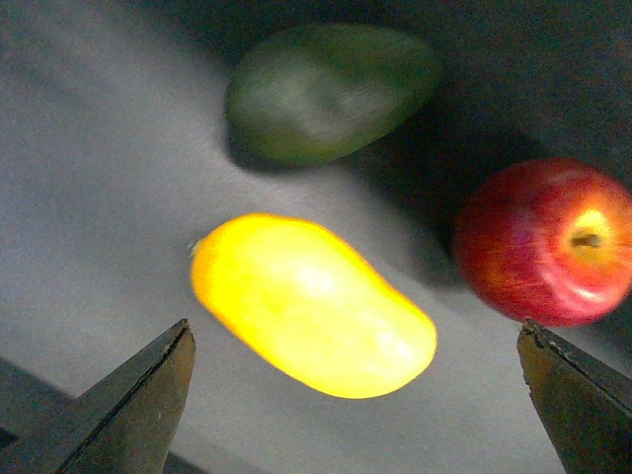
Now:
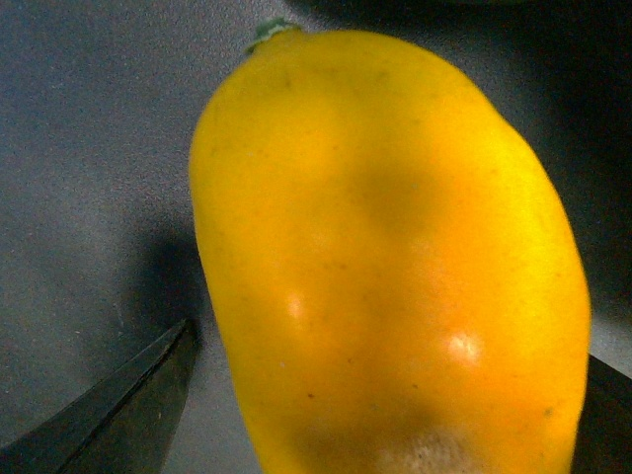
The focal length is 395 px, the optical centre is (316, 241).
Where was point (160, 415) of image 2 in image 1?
on the gripper
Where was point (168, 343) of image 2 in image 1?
on the gripper
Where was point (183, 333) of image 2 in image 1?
on the gripper
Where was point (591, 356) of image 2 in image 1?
on the gripper
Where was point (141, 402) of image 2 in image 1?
on the gripper
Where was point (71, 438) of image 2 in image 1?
on the gripper
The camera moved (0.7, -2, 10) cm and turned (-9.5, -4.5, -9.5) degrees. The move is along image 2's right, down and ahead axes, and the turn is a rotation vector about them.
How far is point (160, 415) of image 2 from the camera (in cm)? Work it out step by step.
Match in image 1: it moves with the camera, so can't triangulate
Depth by eye ≈ 8.2 cm
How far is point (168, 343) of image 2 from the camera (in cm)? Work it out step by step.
Match in image 1: it moves with the camera, so can't triangulate
Depth by eye ≈ 8.6 cm
